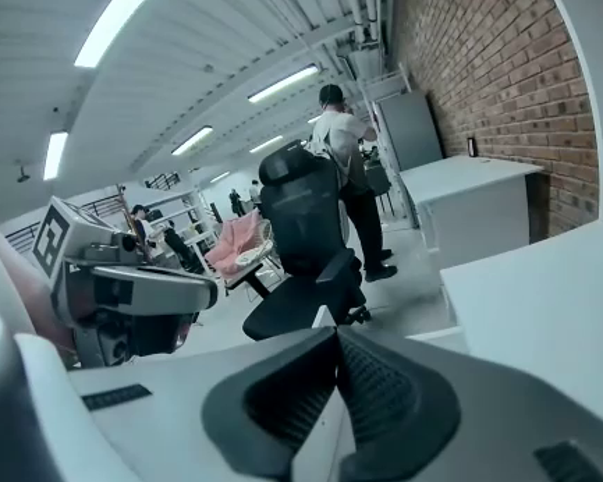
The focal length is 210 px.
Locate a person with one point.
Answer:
(341,159)

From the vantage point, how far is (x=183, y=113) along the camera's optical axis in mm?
3235

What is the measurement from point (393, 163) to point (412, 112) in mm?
613

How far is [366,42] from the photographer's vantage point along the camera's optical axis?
2.146 meters

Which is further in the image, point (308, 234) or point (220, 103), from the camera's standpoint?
point (220, 103)

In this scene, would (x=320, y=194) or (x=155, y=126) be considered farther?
(x=155, y=126)

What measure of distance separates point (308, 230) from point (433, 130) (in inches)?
74.03

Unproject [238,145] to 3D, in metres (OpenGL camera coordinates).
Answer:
(-1.490, 2.152, -4.544)

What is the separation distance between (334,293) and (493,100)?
1340 mm

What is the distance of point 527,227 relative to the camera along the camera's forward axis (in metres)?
0.631

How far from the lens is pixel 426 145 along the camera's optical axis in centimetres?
187.3

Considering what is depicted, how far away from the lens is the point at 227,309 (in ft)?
8.137

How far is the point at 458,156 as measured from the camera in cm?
139.7

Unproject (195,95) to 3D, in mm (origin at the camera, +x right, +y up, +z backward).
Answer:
(-1793, 2278, -2850)

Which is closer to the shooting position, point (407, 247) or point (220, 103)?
point (407, 247)

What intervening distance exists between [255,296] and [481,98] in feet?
9.177

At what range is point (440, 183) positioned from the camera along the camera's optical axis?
908mm

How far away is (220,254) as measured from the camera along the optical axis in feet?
8.522
